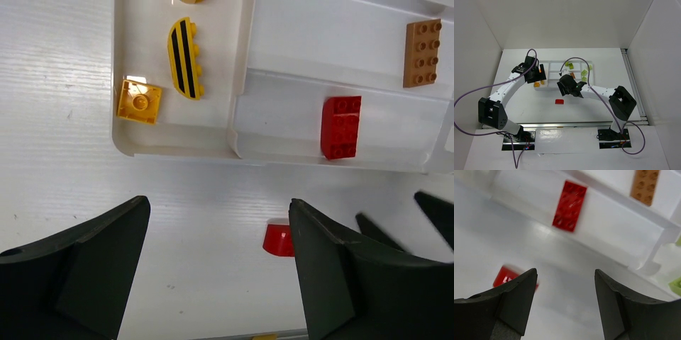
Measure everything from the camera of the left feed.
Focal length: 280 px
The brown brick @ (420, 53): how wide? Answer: 3.4 cm
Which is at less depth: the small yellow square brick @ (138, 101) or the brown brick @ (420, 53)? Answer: the small yellow square brick
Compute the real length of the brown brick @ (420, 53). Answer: 6.3 cm
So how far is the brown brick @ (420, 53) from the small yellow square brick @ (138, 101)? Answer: 28.8 cm
